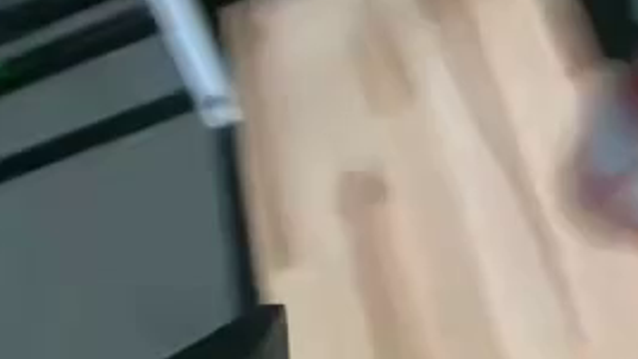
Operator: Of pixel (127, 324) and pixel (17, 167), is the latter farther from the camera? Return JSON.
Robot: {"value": true}
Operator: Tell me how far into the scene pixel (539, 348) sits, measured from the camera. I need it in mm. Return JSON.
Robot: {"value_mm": 429}
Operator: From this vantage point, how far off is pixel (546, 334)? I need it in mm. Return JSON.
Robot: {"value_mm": 431}
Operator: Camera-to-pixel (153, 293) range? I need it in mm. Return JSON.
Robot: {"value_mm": 1601}
